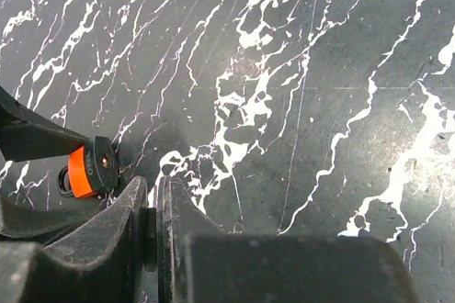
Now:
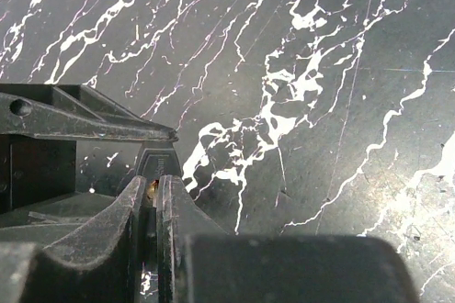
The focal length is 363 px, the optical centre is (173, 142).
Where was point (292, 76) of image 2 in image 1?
[242, 99]
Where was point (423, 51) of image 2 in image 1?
[367, 67]
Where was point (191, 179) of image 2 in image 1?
hidden
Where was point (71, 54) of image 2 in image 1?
[42, 84]
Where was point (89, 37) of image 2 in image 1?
[56, 65]
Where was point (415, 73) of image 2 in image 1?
[361, 92]
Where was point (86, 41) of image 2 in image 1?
[54, 70]
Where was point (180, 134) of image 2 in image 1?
[143, 164]
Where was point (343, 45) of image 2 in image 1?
[289, 63]
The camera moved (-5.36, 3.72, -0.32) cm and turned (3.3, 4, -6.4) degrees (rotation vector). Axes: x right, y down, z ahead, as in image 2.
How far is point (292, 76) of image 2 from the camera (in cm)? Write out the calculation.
Match in image 1: (242, 99)
Lens distortion: small
Without the rotation = (242, 99) rotated by (-3.3, -4, 6.4) degrees = (219, 127)
Disparity in x = 219 - 292 = -73 px
Pixels from centre = 219 - 173 = 46 px
Depth = (focal length × move right - pixels from centre × move ahead) / disparity = (363 × (-5.36) - 46 × (-0.32)) / (-73) = (-1945.68 - (-14.72)) / (-73) = -1930.96 / (-73) = 26.5 cm
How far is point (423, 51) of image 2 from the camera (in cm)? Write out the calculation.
Match in image 1: (367, 67)
Lens distortion: small
Without the rotation = (367, 67) rotated by (-3.3, -4, 6.4) degrees = (340, 110)
Disparity in x = 340 - 423 = -83 px
Pixels from centre = 340 - 173 = 167 px
Depth = (focal length × move right - pixels from centre × move ahead) / disparity = (363 × (-5.36) - 167 × (-0.32)) / (-83) = (-1945.68 - (-53.44)) / (-83) = -1892.24 / (-83) = 22.8 cm
